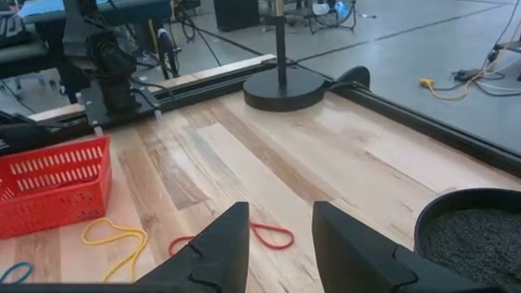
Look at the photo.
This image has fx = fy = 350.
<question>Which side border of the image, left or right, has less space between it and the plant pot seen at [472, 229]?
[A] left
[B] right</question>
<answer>B</answer>
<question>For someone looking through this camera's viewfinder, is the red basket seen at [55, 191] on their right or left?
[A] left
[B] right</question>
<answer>A</answer>
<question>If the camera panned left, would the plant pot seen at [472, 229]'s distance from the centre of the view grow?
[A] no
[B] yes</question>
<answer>B</answer>
